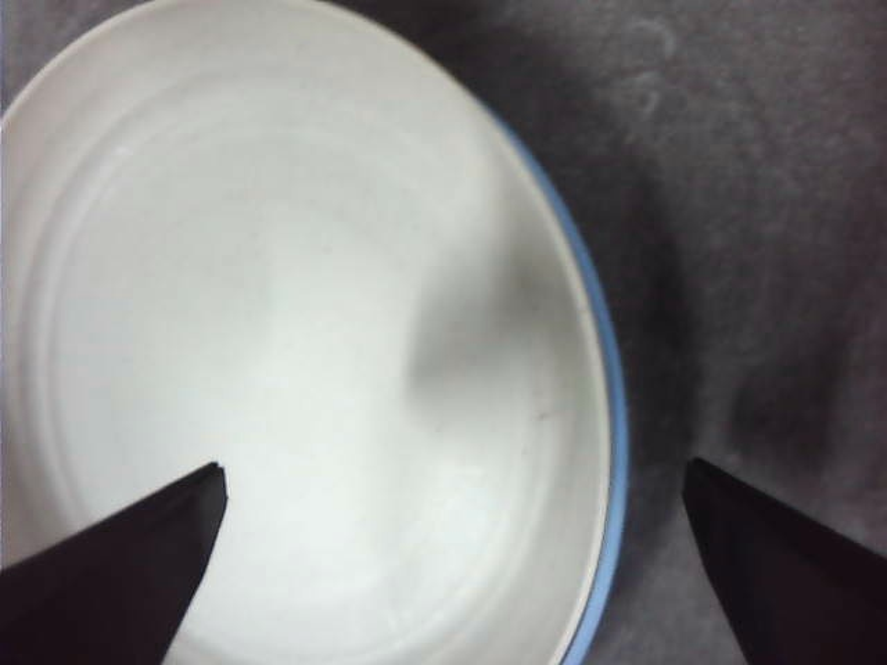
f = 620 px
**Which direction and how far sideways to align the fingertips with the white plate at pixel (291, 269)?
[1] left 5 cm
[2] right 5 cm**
[1] left 5 cm

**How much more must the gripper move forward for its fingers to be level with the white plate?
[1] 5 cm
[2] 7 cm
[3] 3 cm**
[2] 7 cm

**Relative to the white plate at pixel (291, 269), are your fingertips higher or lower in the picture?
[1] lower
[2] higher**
[1] lower

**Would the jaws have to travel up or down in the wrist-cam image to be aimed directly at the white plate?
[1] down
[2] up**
[2] up

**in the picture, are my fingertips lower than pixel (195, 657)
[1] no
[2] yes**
[1] no

